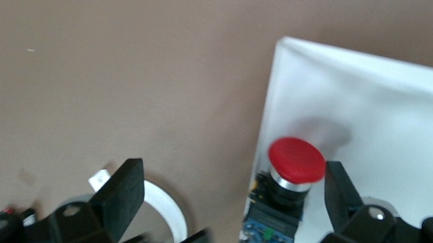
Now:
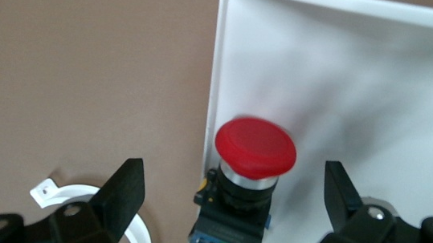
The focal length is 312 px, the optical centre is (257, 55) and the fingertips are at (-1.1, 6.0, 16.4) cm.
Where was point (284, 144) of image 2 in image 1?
[318, 159]
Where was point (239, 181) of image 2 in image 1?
[285, 184]
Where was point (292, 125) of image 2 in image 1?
[323, 145]
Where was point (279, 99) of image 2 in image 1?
[314, 125]
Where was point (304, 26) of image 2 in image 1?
[335, 73]
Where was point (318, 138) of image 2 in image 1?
[342, 155]
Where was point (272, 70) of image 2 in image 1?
[312, 104]
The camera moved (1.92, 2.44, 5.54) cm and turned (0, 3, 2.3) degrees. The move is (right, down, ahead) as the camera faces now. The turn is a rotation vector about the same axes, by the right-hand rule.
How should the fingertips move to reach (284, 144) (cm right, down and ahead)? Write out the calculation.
In image 1: (318, 159)
Lens distortion: small
Without the rotation = (318, 159) rotated by (0, -3, -2.3) degrees = (305, 156)
Parallax in x = 305 - 284 = 21 px
Pixels from centre = 305 - 257 = 48 px
Depth = (focal length * move right - pixels from centre * move ahead) / parallax = (312 * 1.92 - 48 * 5.54) / 21 = (599.04 - 265.92) / 21 = 333.12 / 21 = 15.9 cm
Right of the camera = (x - centre x) * depth / focal length = (284 - 257) * 15.9 / 312 = 1.4 cm
Down from the camera = (y - centre y) * depth / focal length = (144 - 55) * 15.9 / 312 = 4.5 cm
Offset = (right, down, depth) - fingertips = (1.4, 4.5, 15.9) - (-1.1, 6.0, 16.4) = (2.5, -1.5, -0.5) cm
If I closed now, would that point be between the fingertips? maybe
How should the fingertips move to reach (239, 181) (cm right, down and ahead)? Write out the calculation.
In image 1: (285, 184)
Lens distortion: small
Without the rotation = (285, 184) rotated by (0, -3, -2.3) degrees = (274, 183)
Parallax in x = 274 - 239 = 35 px
Pixels from centre = 274 - 257 = 17 px
Depth = (focal length * move right - pixels from centre * move ahead) / parallax = (312 * 1.92 - 17 * 5.54) / 35 = (599.04 - 94.18) / 35 = 504.86 / 35 = 14.4 cm
Right of the camera = (x - centre x) * depth / focal length = (239 - 257) * 14.4 / 312 = -0.8 cm
Down from the camera = (y - centre y) * depth / focal length = (181 - 55) * 14.4 / 312 = 5.8 cm
Offset = (right, down, depth) - fingertips = (-0.8, 5.8, 14.4) - (-1.1, 6.0, 16.4) = (0.3, -0.2, -2.0) cm
If I closed now, would that point be between the fingertips? yes
